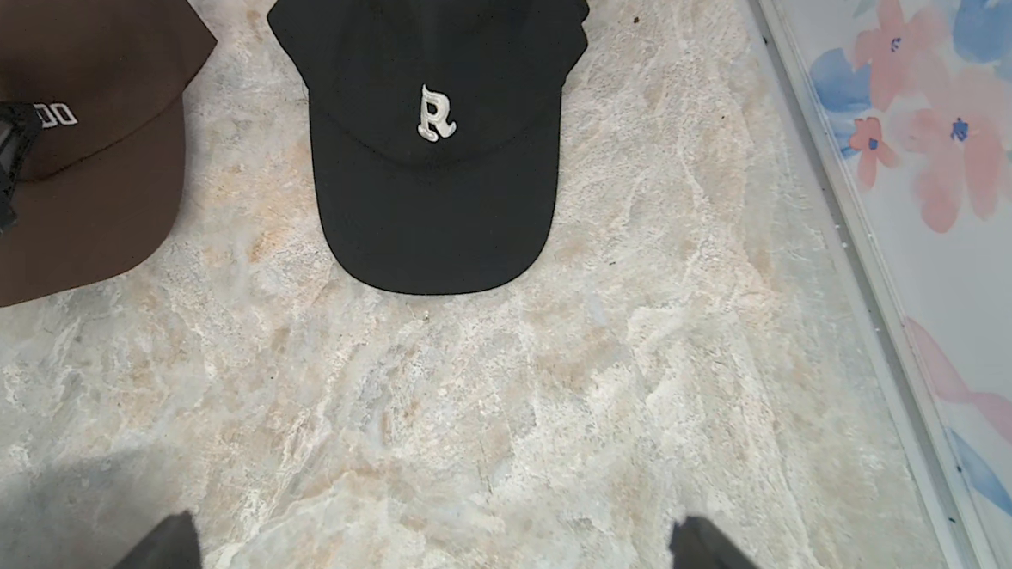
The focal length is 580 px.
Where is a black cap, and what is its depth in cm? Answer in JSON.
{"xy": [425, 17], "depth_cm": 32.3}
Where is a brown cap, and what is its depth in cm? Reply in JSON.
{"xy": [87, 39], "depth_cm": 38.6}
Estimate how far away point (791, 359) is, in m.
0.368
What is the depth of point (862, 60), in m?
0.408
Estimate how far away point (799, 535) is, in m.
0.340
